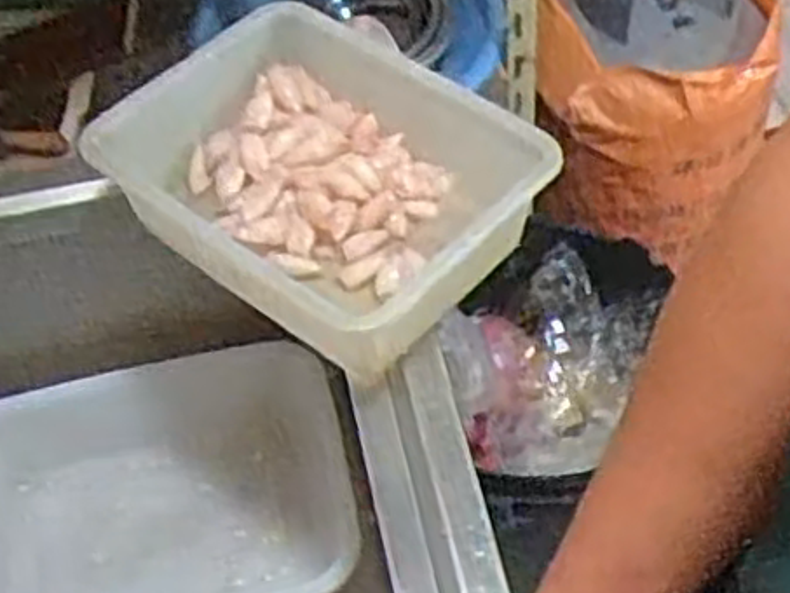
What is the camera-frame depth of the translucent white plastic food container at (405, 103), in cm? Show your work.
Opposite edges: (176, 63), (483, 280)
True size across the view ≈ 26.8 cm
Size in the image = √((483 − 176)² + (280 − 63)²) = 376 px
Focal length ≈ 1130 px
Depth = focal length × true size ÷ size in the image = 1130 × 26.8 ÷ 376 = 80.5 cm
